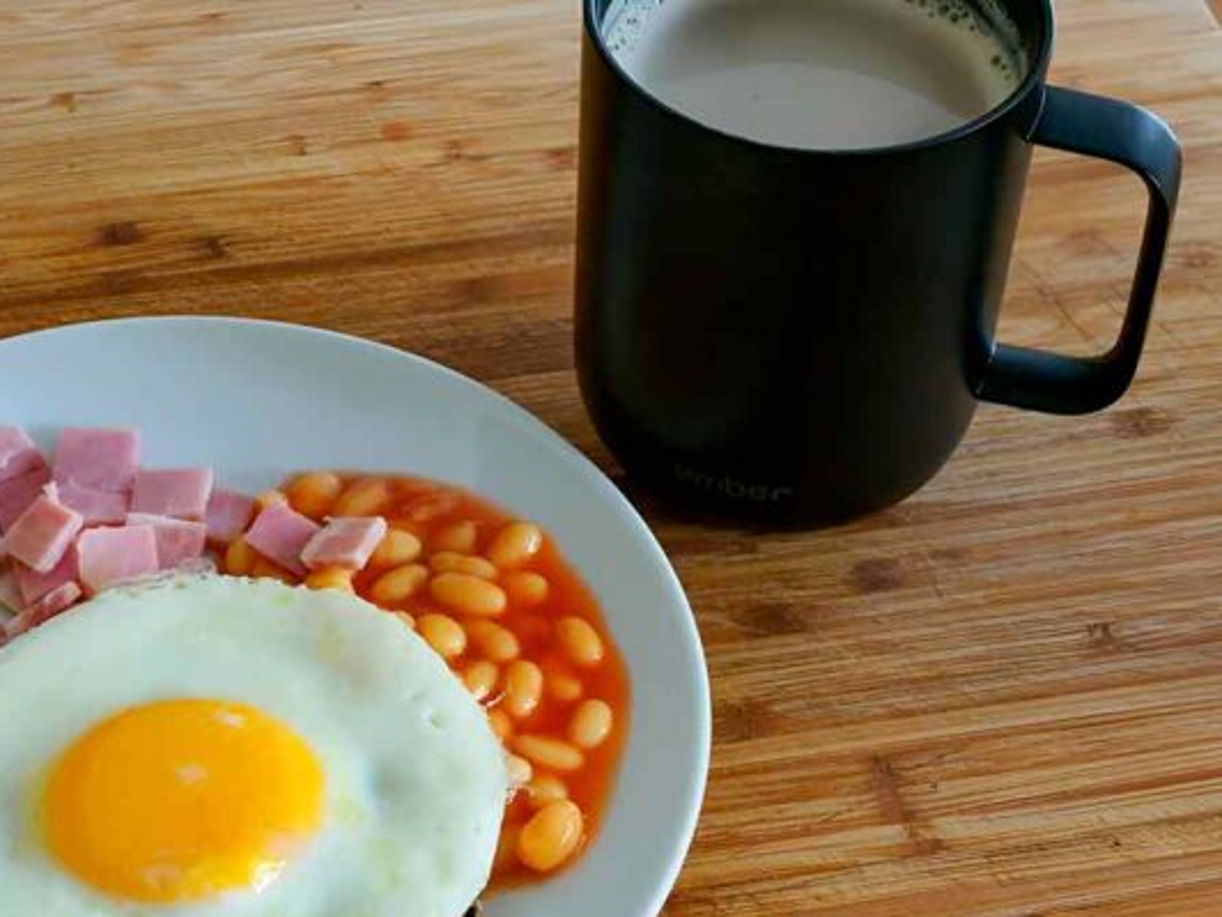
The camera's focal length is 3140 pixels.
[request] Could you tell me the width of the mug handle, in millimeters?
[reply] approximately 32 mm
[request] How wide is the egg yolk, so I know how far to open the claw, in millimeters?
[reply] approximately 45 mm
